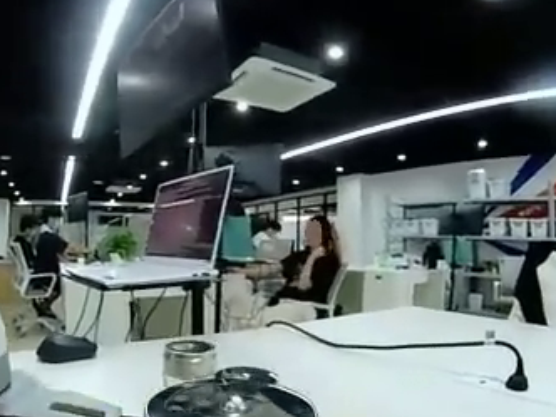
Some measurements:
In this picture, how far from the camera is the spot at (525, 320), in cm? ~91.0 centimetres
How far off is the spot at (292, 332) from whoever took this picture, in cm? ~71.9 centimetres
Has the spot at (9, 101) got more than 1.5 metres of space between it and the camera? Yep
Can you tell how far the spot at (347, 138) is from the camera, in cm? ~475.1 centimetres
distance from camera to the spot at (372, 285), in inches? ~136.5 inches
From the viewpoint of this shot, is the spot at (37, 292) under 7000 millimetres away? Yep
